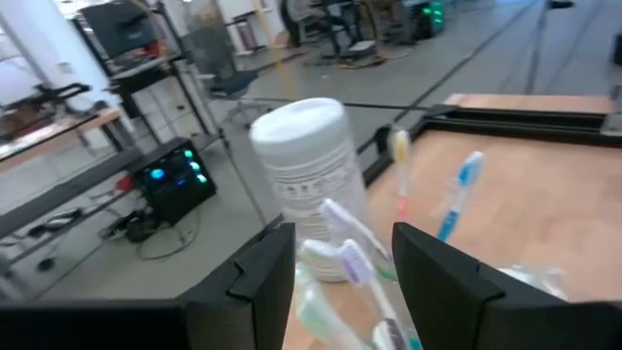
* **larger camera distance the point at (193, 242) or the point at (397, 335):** the point at (193, 242)
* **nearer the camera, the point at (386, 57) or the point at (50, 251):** the point at (50, 251)
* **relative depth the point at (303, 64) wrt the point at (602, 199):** 4.69m
